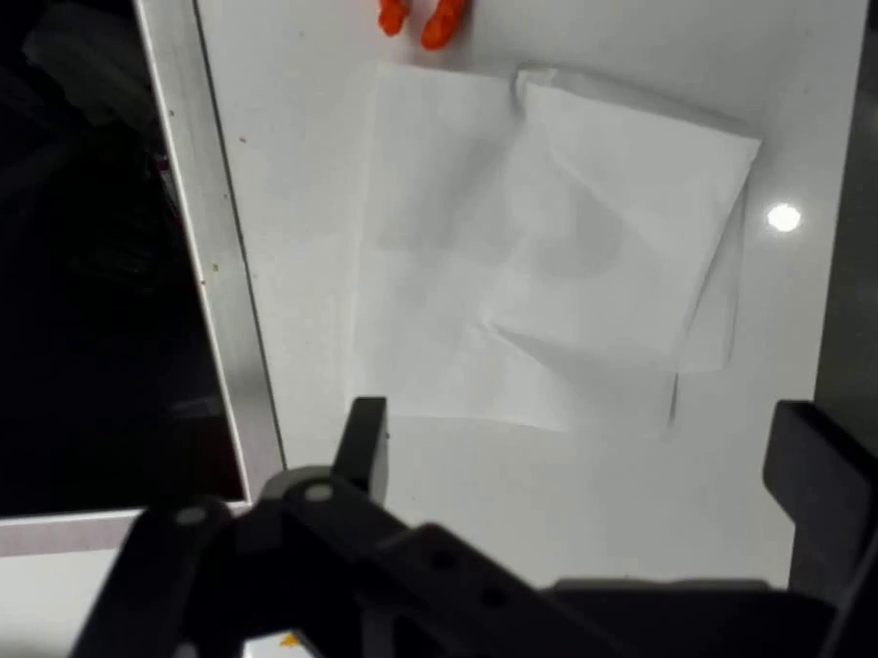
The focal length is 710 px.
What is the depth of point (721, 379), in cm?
26.6
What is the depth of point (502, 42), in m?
0.219
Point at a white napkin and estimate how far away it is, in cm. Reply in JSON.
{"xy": [555, 191], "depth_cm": 23.6}
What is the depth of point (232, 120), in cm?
22.7
